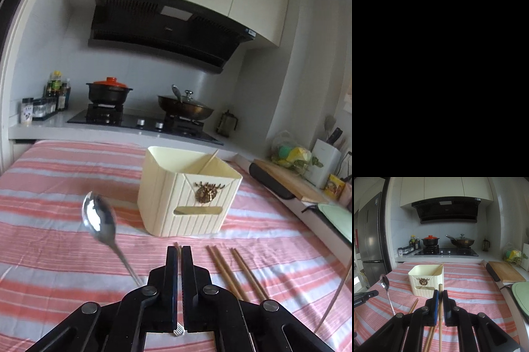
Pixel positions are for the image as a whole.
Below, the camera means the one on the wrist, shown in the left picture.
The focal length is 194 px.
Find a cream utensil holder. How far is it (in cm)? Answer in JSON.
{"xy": [178, 199], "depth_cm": 29.7}
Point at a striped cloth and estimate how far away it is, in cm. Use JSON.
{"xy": [38, 246], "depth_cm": 23.2}
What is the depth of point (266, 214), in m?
0.512
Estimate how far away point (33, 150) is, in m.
0.487
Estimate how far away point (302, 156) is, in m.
0.797
